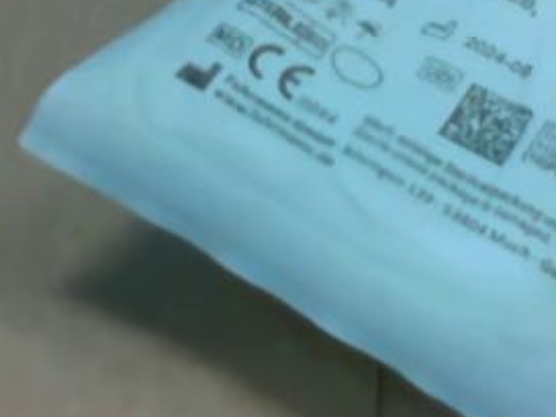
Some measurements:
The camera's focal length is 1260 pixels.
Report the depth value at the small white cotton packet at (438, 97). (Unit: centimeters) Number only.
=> 14.3
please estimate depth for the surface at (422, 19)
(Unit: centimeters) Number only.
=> 14.9
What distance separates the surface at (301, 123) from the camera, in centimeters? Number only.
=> 14.0
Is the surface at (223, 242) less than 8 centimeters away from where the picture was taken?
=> no
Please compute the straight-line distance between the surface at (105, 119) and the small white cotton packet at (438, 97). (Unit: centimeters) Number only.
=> 3.8
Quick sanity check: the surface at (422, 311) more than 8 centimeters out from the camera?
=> yes
